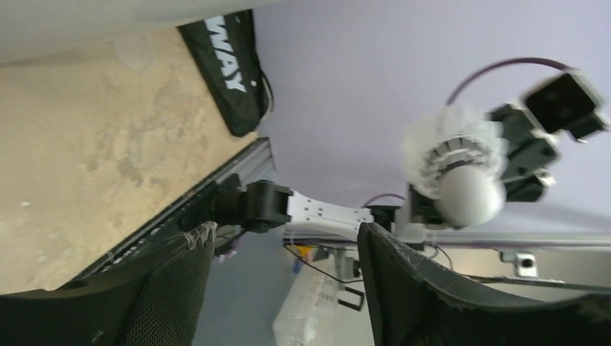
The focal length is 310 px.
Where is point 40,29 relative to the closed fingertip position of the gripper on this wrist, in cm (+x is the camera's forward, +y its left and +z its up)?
(7.7, 19.0, 13.2)

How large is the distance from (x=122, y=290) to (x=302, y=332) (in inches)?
31.81

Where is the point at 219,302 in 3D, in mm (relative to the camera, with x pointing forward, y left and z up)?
(602, 177, -246)

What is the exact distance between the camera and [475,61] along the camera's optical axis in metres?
0.646

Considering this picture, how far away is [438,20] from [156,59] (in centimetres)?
54.5

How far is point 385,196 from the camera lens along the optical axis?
0.823 metres

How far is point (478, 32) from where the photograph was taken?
24.59 inches

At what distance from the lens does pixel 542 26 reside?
1.951 ft

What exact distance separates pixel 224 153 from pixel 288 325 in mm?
481

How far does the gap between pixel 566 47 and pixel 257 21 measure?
2.123ft

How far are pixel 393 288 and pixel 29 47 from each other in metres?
0.322

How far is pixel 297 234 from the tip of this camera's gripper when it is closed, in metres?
0.783

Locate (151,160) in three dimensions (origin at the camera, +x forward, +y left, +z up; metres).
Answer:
(0.458, 0.236, 0.023)

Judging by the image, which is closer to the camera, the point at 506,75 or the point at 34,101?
the point at 34,101

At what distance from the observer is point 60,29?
0.223 meters

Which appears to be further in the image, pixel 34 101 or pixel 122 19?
pixel 34 101

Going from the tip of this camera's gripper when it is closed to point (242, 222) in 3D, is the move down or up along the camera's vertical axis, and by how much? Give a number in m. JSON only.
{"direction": "down", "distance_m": 0.055}

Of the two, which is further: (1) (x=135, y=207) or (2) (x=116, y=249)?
(1) (x=135, y=207)

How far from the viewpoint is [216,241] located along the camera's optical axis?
1.947 ft

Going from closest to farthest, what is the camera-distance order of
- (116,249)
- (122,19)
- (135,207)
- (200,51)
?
(122,19) < (116,249) < (135,207) < (200,51)

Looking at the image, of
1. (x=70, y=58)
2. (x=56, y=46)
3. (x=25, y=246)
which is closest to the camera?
(x=56, y=46)

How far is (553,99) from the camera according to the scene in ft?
0.848

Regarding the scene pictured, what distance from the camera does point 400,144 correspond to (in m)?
0.757

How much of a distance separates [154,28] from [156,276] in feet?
0.685

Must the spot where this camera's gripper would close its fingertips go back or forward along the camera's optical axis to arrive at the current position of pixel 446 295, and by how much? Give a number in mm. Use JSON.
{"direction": "back", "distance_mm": 77}

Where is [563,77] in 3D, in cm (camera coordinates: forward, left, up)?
(25.1, -20.8, 8.1)

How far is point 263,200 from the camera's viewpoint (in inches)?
20.57
